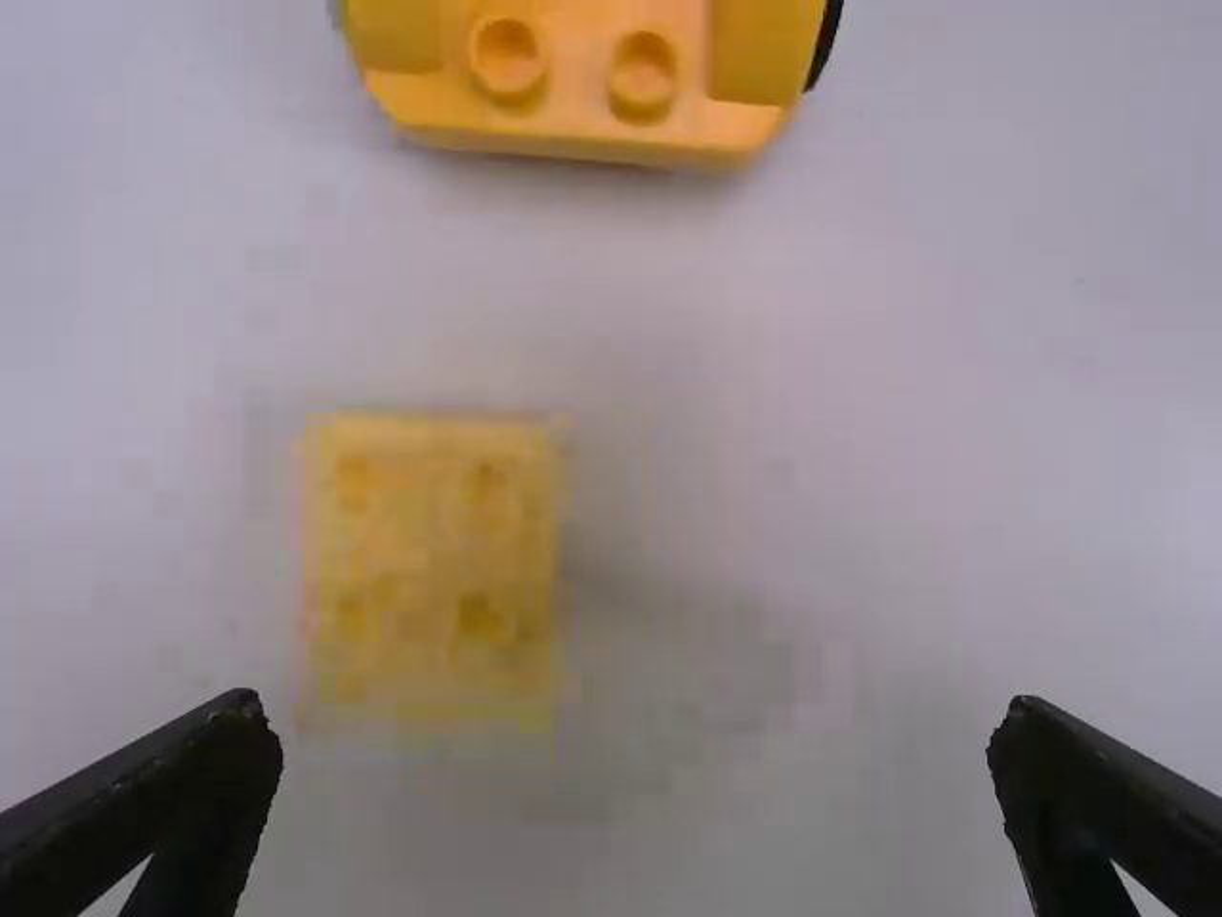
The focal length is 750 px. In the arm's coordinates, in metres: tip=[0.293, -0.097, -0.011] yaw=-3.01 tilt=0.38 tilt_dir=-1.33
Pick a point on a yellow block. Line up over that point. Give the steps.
Yellow block: pixel (430, 526)
Spot straight below the gripper: (637, 665)
Offset right in the picture ≈ -0.026 m
Offset up in the picture ≈ 0.027 m
Picture right, in the arm's axes = (cos(yaw), sin(yaw)) = (cos(-3.01), sin(-3.01)) = (-0.991, -0.131)
Picture up, in the arm's axes = (-sin(yaw), cos(yaw)) = (0.131, -0.991)
Move = offset right × picture right + offset up × picture up = -0.026 × (-0.991, -0.131) + 0.027 × (0.131, -0.991) = (0.029, -0.023) m
New position = tip + move = (0.293, -0.097) + (0.029, -0.023) = (0.322, -0.120) m
Length of the move = √(0.029² + (-0.023)²) = 0.037 m
Already lined up (within 0.02 m)? 0.037 ≥ 0.02, so no
